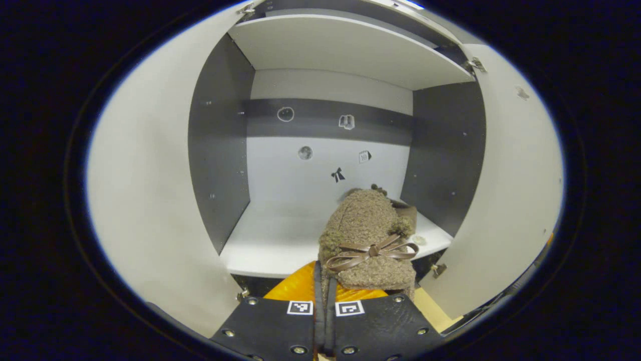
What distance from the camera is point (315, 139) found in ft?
2.041

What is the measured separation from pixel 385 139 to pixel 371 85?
0.284 m

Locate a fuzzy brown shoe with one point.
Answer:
(368, 240)

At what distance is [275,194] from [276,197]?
18 mm

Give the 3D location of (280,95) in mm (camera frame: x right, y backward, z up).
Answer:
(-161, -530, 392)

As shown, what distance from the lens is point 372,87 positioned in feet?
1.816

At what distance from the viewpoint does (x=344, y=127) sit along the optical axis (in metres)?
0.616

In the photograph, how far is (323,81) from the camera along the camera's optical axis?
1.720 ft

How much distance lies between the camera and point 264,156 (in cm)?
62.0

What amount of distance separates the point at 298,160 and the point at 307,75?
413 millimetres

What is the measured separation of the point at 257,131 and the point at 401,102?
66.6cm

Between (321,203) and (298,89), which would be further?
(321,203)

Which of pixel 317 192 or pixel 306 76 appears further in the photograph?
pixel 317 192

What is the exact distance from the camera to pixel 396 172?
2.379ft

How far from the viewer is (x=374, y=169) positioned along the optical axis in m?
0.705

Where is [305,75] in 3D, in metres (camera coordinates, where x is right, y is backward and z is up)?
(-0.063, -0.505, 0.487)

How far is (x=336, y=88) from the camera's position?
54.5 cm

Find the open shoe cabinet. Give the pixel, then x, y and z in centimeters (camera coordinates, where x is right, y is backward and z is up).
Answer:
[320,165], at (-0.3, -66.6, 8.2)
